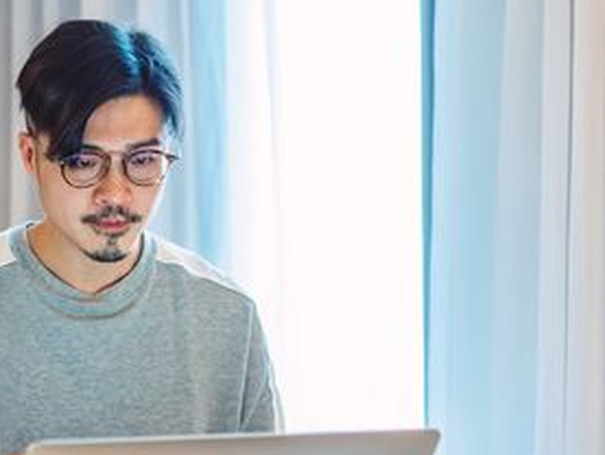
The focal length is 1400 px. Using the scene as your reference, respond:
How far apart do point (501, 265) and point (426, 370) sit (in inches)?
8.8

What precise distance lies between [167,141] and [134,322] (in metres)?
0.21

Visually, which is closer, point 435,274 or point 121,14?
point 435,274

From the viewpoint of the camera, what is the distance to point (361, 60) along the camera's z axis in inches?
99.1

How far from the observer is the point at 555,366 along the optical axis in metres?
2.11

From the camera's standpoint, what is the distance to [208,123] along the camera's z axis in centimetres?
264

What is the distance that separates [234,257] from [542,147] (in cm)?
69

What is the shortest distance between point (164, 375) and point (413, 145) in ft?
3.20

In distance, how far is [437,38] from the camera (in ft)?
7.51

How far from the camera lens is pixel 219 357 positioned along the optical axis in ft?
5.39

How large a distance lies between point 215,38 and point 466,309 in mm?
745

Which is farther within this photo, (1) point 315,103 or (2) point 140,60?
(1) point 315,103

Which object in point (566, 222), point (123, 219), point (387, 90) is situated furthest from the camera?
point (387, 90)

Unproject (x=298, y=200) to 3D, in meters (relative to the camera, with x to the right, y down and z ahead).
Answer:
(-0.01, -0.05, 2.56)

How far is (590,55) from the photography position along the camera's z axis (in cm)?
206

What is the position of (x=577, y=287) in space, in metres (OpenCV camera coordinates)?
(0.39, 0.09, 2.07)

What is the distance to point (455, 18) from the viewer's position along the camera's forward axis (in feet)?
7.44

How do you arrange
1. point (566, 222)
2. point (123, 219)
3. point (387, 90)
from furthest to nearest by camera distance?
point (387, 90), point (566, 222), point (123, 219)

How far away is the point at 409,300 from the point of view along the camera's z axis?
8.11 ft

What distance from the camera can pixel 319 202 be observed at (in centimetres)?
256

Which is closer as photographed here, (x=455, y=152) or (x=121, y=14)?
(x=455, y=152)

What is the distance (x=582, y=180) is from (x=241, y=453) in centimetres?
104

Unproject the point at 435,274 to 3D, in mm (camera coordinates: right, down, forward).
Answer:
(211, 76, 2283)
